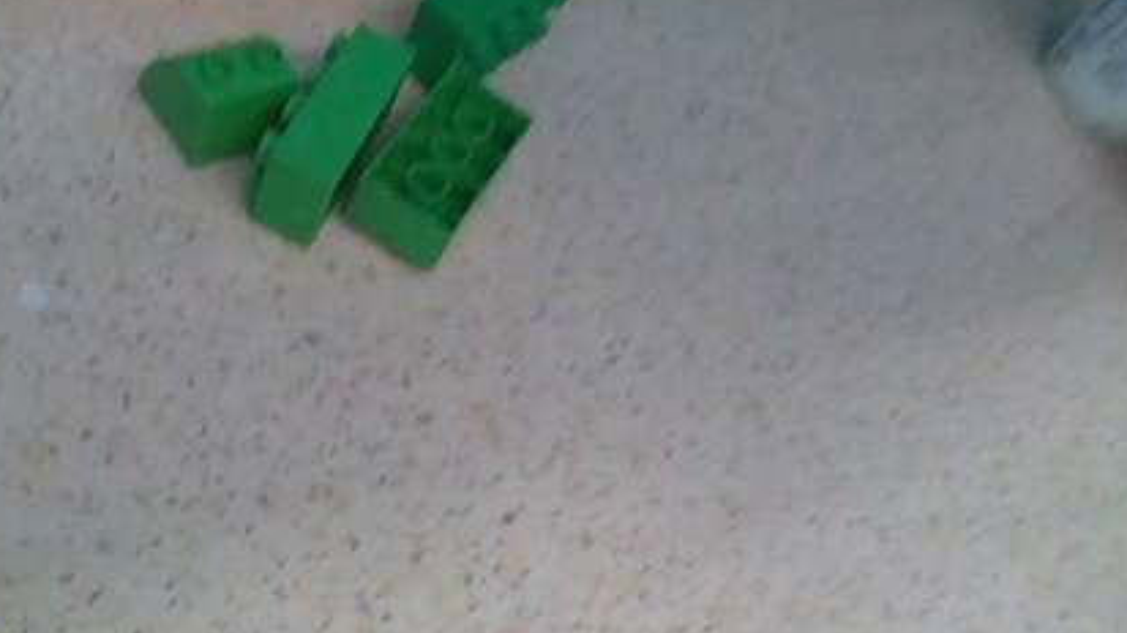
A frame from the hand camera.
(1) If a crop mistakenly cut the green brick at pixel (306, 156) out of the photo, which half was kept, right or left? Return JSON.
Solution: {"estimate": "right"}
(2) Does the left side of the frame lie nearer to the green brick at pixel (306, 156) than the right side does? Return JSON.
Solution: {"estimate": "yes"}
